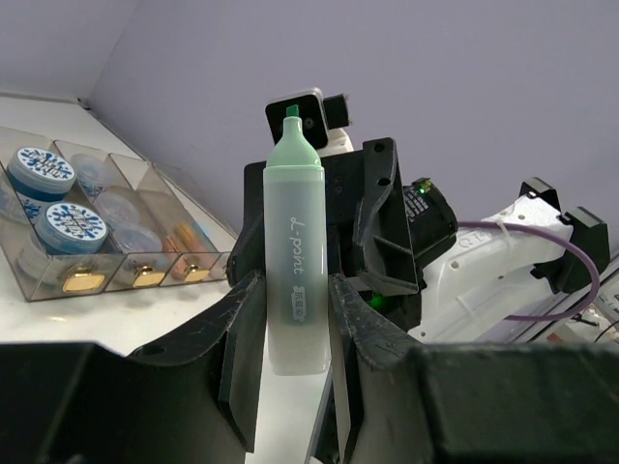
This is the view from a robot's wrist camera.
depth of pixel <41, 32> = 61.6 cm.
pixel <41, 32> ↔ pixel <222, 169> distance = 36.7 cm.
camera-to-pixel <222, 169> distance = 78.6 cm.
